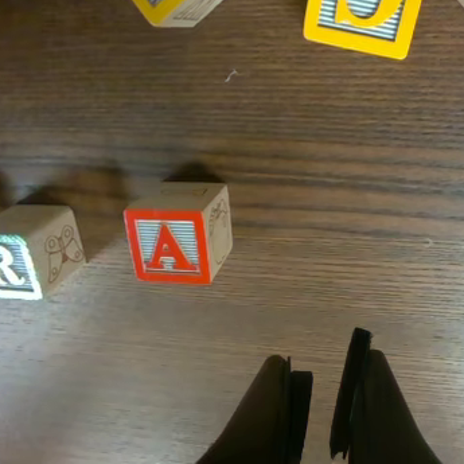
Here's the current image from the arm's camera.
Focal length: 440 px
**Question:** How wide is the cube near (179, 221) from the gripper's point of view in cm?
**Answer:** around 4.0 centimetres

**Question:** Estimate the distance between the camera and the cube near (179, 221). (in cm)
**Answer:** around 15.4 centimetres

